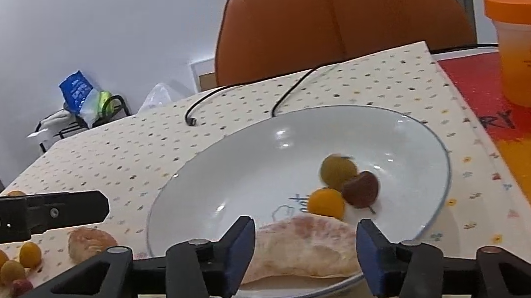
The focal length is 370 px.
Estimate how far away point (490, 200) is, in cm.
21.9
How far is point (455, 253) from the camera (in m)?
0.197
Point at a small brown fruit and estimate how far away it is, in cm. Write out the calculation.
Position in the image: (361, 191)
Edges: (346, 201), (378, 181)
Apparent span = sqrt((378 - 346)^2 + (201 - 181)^2) = 38 px
True span: about 2.5 cm
Depth = focal length * true span / apparent span = 370 * 2.5 / 38 = 24.3 cm
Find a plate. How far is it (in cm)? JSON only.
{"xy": [261, 173], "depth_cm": 31.2}
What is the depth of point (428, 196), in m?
0.204
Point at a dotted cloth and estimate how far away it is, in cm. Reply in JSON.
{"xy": [128, 159], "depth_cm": 43.8}
